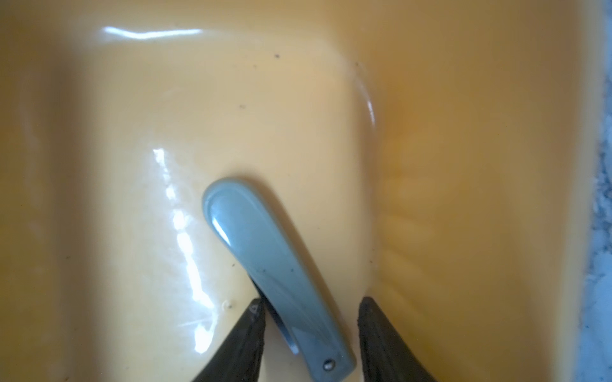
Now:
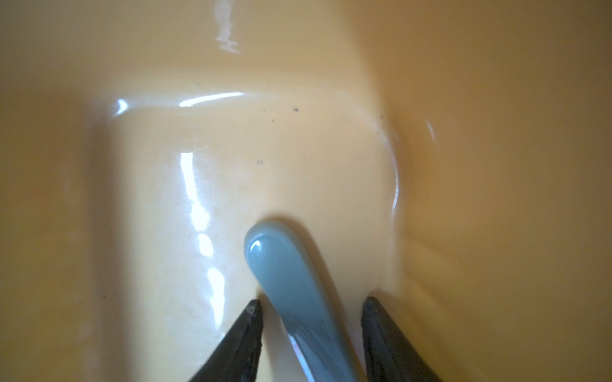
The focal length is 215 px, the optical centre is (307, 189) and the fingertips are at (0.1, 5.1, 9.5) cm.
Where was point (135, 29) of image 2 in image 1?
out of view
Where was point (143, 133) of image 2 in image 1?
[119, 72]
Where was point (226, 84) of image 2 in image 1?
[205, 25]
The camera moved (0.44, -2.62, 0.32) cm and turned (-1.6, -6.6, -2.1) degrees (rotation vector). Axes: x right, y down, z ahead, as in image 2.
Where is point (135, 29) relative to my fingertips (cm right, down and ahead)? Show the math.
Same point in image 1: out of view, so can't triangulate
Estimated depth ≈ 8.1 cm
Right of the camera ≈ -6.5 cm
Down from the camera ≈ -5.7 cm
Offset = (right, down, depth) - fingertips = (-6.5, -5.7, 8.1) - (0.1, 5.1, 9.5) = (-6.6, -10.8, -1.4) cm
Is that point where the fingertips would close? no
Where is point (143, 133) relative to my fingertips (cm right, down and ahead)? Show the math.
Same point in image 1: (119, 72)
Lens distortion: small
Without the rotation = (119, 72) rotated by (1.6, 6.6, 2.1) degrees = (161, 69)
Shift in y = 69 - 133 = -64 px
Pixels from centre = 69 - 189 = -120 px
Depth = (focal length * move down - pixels from centre * move ahead) / shift = (215 * (-2.62) - (-120) * 0.32) / (-64) = (-563.3 - (-38.4)) / (-64) = -524.9 / (-64) = 8.2 cm
Right of the camera = (x - centre x) * depth / focal length = (143 - 307) * 8.2 / 215 = -6.3 cm
Down from the camera = (y - centre y) * depth / focal length = (133 - 189) * 8.2 / 215 = -2.1 cm
Offset = (right, down, depth) - fingertips = (-6.3, -2.1, 8.2) - (0.1, 5.1, 9.5) = (-6.4, -7.2, -1.3) cm
Is that point where the fingertips would close? no
